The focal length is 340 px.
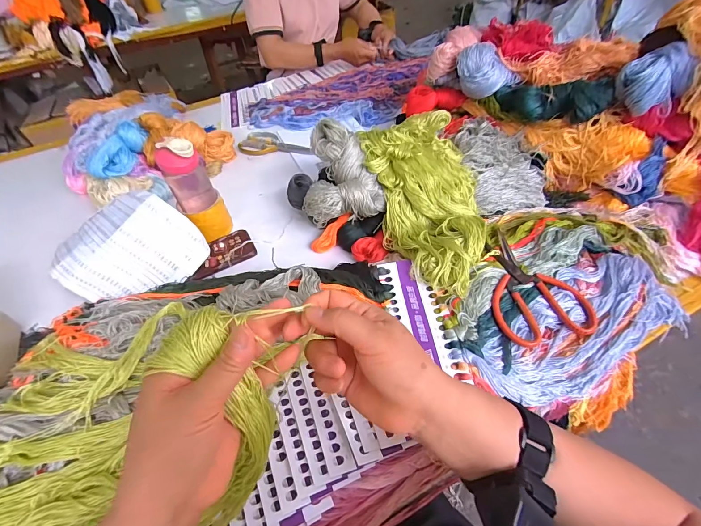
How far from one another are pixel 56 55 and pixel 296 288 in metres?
1.973

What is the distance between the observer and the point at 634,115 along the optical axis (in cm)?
60.6

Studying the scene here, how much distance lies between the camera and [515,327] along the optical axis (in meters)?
0.449

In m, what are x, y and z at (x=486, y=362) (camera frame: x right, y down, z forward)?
(0.167, 0.123, 0.421)

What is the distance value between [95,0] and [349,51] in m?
1.477

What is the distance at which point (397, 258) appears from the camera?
56.4 cm

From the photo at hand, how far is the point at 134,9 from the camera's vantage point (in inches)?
72.63

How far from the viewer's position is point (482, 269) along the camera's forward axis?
0.494 metres

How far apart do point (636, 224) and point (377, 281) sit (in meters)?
0.455

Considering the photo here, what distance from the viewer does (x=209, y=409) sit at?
21.2 cm

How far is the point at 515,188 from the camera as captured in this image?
62.7 cm

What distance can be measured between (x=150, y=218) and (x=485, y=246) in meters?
0.562

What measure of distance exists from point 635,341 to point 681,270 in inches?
7.65

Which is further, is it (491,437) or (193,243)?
(193,243)

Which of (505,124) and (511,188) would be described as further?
(505,124)

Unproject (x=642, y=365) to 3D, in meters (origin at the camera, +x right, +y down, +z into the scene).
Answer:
(0.993, 0.347, 1.163)

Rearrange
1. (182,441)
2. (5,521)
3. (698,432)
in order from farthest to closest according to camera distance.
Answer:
(698,432) > (5,521) > (182,441)

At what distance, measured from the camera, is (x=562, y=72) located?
25.75 inches

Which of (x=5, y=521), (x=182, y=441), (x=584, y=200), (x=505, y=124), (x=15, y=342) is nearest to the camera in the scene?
(x=182, y=441)

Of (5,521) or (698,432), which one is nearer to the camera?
(5,521)

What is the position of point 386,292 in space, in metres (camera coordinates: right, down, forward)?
(0.052, 0.043, 0.499)

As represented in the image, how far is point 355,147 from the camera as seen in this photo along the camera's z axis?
0.611 meters

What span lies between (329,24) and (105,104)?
816 millimetres
